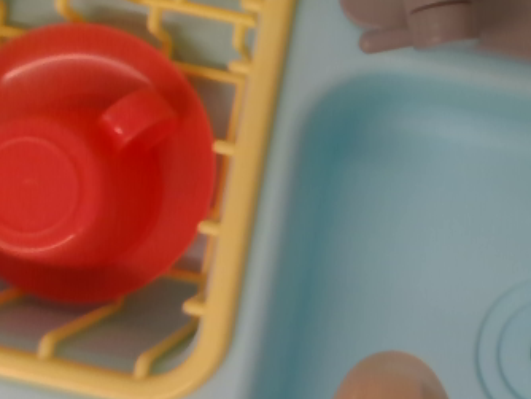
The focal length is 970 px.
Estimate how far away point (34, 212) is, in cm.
31.3
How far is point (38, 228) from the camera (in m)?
0.314
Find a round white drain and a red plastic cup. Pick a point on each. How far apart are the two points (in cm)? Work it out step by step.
Round white drain: at (525, 390), depth ≈ 35.7 cm
Red plastic cup: at (77, 127), depth ≈ 31.7 cm
Offset in the image plane ≈ 17.8 cm
Depth offset = 35.7 - 31.7 = 4.0 cm
Distance = √(offset in the image plane² + depth offset²) = √(17.8² + 4.0²) = 18.2 cm
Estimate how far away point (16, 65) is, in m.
0.347
